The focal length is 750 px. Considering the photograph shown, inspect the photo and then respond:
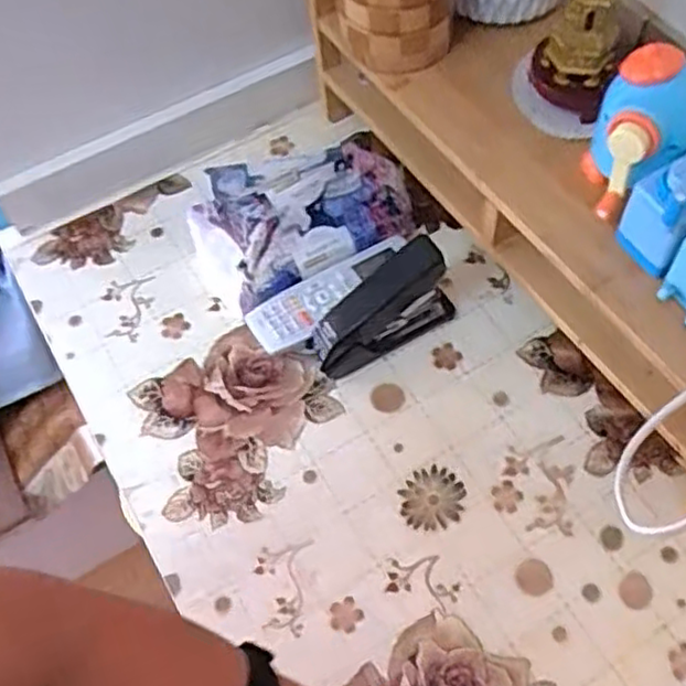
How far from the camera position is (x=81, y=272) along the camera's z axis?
0.681 m

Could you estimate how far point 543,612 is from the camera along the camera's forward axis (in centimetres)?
51.3

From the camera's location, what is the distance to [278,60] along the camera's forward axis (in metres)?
0.722

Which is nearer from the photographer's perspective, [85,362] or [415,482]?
[415,482]

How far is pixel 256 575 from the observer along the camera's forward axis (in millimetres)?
543

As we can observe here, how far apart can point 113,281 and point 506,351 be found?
34.6 cm

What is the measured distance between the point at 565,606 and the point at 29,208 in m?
0.557

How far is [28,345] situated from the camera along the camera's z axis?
2.830ft

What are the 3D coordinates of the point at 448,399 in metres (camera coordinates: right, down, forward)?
(0.085, 0.046, 0.605)

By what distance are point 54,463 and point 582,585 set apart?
0.600 metres

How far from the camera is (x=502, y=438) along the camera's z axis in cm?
58.2

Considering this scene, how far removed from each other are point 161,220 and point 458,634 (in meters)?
0.446

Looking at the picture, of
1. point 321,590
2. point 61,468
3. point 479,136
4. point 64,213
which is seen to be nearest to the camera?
point 321,590

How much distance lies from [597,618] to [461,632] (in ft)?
0.314

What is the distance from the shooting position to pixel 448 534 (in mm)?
548

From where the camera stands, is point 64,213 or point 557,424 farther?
point 64,213

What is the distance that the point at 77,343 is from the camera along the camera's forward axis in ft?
2.134

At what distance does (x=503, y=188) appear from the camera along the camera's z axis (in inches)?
22.99

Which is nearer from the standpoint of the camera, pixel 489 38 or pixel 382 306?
pixel 382 306

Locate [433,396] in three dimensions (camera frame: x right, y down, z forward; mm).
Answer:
(74, 44, 606)

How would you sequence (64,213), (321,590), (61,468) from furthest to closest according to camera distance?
(61,468), (64,213), (321,590)

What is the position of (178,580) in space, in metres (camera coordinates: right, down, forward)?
(-0.120, 0.173, 0.549)

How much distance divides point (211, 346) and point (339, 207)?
0.521 ft
